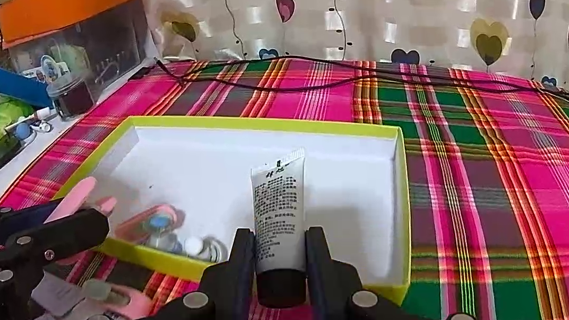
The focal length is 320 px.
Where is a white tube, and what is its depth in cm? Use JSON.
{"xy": [280, 210], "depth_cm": 12.4}
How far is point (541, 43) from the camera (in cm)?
38.5
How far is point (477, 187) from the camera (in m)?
0.24
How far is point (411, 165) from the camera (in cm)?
27.7
